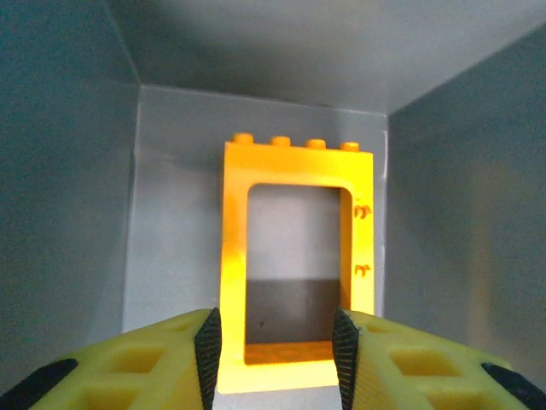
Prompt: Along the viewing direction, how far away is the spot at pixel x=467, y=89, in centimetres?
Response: 12.0cm

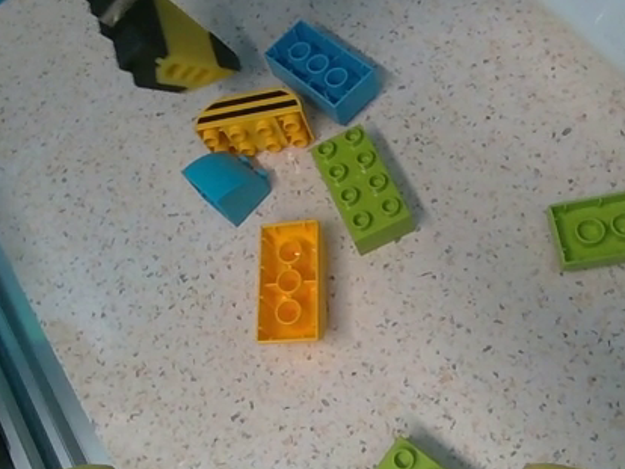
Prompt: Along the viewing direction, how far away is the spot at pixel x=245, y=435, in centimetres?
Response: 29.0cm

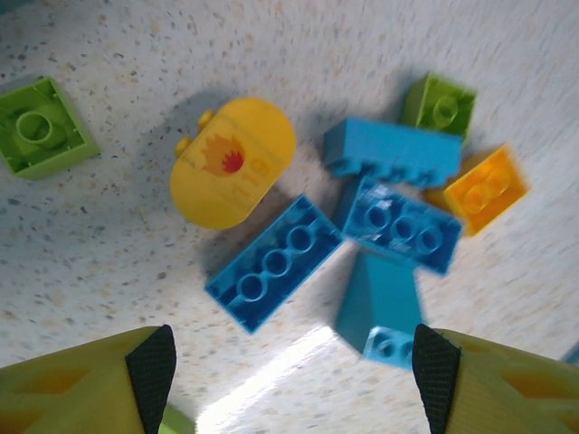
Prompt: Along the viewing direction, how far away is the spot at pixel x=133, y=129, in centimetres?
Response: 17.2cm

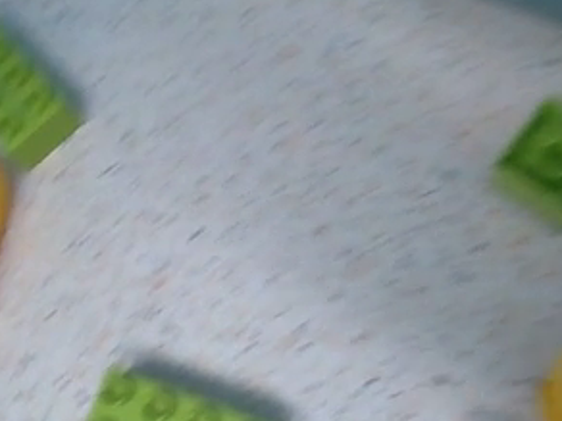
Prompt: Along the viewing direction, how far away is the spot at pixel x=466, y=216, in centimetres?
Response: 27.4cm

